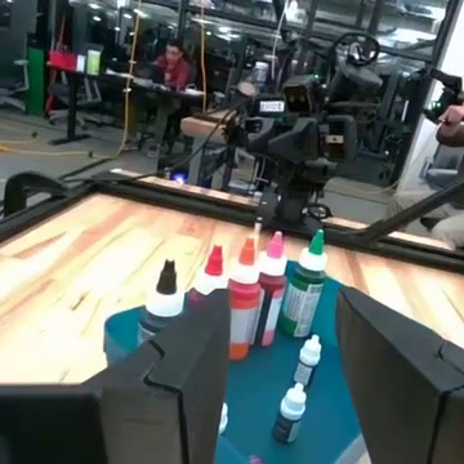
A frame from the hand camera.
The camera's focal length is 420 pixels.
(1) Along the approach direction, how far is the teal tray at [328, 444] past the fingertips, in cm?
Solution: 15.7 cm
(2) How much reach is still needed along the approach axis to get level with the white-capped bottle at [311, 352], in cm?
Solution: 22.0 cm
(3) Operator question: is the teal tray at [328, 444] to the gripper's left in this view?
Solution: No
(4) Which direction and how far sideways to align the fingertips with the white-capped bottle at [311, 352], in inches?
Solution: 1.8 in to the right
